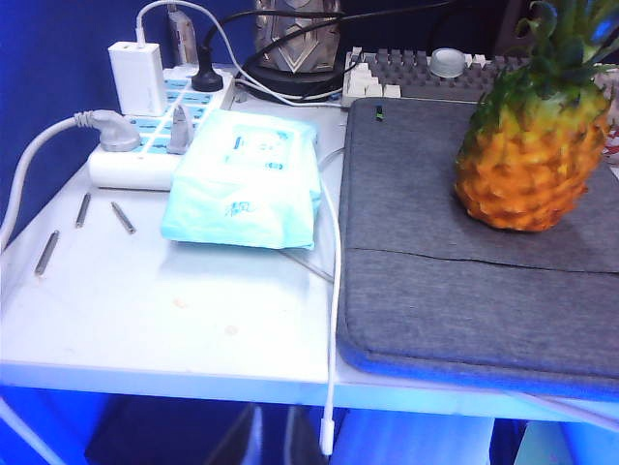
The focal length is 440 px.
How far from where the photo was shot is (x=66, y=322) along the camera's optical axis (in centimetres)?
29.5

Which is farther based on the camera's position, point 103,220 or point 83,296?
point 103,220

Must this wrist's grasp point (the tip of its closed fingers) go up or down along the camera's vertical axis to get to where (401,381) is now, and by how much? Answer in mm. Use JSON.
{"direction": "down", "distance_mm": 52}

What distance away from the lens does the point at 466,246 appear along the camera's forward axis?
0.35 meters

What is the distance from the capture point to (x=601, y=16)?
0.928 ft

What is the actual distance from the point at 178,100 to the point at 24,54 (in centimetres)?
17.9

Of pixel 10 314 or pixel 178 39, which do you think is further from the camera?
pixel 178 39

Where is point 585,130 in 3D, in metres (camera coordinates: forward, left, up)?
(0.311, -0.189, 0.073)

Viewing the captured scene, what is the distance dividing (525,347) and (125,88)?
17.20 inches

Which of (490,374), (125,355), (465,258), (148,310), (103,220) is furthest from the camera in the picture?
(103,220)

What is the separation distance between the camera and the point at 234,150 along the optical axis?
1.270ft

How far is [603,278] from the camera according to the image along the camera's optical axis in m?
0.33

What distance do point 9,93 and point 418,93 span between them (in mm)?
452

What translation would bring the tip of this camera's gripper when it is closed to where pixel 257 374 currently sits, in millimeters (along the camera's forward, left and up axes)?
(176, 28, -49)

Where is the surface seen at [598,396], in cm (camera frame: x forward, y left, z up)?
(25.3, -16.1, -9.4)

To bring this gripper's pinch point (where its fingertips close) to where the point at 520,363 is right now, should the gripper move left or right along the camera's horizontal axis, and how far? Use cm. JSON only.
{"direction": "right", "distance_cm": 12.6}

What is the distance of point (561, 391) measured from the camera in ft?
0.83

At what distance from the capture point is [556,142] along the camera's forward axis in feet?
1.03

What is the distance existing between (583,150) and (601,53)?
0.07 metres

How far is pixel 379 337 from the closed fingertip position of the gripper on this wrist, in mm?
177

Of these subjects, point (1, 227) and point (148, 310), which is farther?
point (1, 227)

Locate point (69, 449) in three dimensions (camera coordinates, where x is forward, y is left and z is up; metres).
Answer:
(0.411, 0.232, -0.201)

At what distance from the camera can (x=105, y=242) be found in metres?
0.36

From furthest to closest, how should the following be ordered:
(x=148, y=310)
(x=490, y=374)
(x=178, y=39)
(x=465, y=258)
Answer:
1. (x=178, y=39)
2. (x=465, y=258)
3. (x=148, y=310)
4. (x=490, y=374)

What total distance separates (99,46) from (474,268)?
1.439ft

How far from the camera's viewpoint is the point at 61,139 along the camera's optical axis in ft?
1.35

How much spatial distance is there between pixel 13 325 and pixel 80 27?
298 mm
